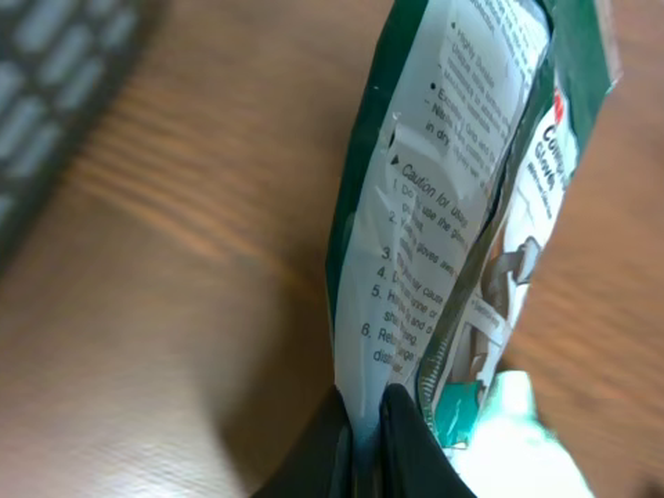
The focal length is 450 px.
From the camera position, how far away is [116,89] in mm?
265

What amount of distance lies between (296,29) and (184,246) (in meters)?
0.159

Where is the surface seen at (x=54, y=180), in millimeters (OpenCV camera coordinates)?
(-148, -37, 249)

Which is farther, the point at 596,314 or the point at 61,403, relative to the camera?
the point at 596,314

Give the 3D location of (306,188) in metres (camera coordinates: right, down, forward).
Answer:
(-0.015, -0.036, 0.270)

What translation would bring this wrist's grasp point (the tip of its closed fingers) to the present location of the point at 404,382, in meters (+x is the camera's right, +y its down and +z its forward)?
(0.011, -0.004, 0.004)

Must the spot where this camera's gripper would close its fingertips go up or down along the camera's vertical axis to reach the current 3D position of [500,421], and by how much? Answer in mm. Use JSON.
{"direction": "down", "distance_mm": 62}

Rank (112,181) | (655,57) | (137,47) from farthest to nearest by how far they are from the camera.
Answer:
(655,57), (137,47), (112,181)

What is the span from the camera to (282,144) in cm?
27.5

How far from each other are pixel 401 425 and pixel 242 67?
0.859 ft

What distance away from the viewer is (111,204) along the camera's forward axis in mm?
251

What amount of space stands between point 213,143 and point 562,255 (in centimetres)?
23.2

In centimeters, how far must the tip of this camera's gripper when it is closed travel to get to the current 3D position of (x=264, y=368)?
15.7

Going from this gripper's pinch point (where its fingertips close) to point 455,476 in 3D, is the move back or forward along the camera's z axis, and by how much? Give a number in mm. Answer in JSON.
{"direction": "back", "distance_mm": 37}

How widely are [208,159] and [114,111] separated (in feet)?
0.193

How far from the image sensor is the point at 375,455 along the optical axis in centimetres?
7.8

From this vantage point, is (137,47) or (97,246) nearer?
(97,246)

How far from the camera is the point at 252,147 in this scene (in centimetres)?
27.1

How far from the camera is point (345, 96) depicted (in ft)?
0.948

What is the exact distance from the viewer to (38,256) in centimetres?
23.9

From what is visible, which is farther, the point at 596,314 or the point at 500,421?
the point at 596,314

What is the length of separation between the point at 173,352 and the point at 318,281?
8.5 cm

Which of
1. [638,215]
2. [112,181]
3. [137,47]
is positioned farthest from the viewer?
[638,215]

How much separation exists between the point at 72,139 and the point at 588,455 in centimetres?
33.5

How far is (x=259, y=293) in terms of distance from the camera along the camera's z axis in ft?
0.827

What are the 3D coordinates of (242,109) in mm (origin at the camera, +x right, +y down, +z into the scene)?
(-54, -84, 276)

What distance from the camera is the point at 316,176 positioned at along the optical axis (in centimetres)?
27.3
